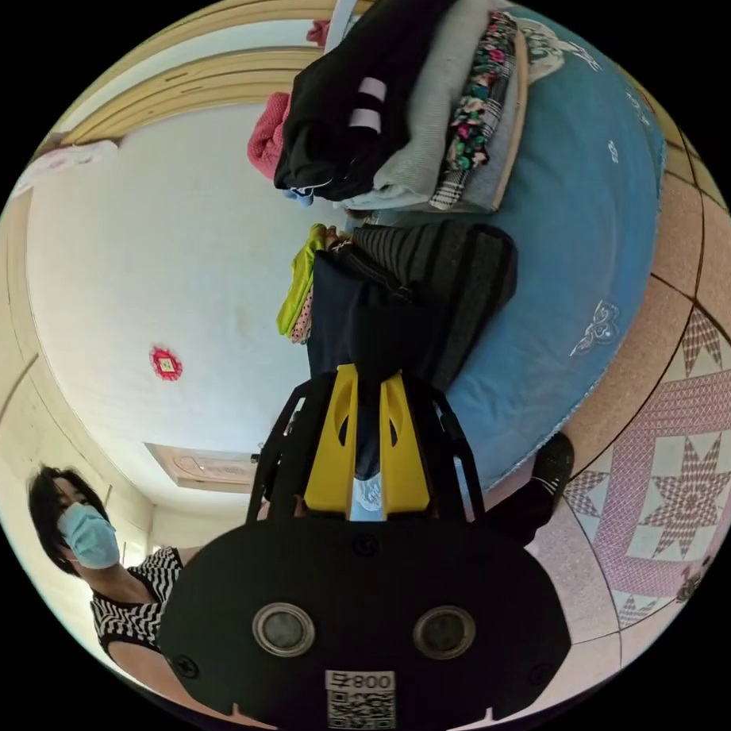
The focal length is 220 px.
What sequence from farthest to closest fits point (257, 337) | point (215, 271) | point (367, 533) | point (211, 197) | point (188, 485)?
point (188, 485) → point (257, 337) → point (215, 271) → point (211, 197) → point (367, 533)

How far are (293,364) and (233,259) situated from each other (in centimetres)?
68.4

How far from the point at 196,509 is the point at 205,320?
332.8 centimetres

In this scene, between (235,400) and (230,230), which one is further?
(235,400)

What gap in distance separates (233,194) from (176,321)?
29.18 inches

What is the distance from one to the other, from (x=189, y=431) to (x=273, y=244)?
160.2cm

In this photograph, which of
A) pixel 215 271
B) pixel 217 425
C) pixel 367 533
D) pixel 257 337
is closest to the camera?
pixel 367 533

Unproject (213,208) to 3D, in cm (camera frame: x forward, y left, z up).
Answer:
(73.3, 69.6, 72.1)

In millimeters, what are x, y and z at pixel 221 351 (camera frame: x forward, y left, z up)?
(1156, 847, 88)

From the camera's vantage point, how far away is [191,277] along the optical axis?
2.890ft

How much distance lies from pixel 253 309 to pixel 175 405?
101.9 cm

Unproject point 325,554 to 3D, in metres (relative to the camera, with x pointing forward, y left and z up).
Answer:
(0.040, 0.010, -0.044)

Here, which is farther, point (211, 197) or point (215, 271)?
point (215, 271)

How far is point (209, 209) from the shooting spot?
73.2 centimetres

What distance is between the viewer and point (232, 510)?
99.35 inches

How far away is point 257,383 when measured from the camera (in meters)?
1.346

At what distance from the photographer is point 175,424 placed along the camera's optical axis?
1391mm

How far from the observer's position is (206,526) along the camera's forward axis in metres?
2.319

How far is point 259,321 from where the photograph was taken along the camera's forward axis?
1118 mm

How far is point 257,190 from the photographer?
0.751 metres

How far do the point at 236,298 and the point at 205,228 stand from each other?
0.388 m

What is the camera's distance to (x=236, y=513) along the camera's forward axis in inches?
102.16

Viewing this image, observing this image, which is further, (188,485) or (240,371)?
(188,485)
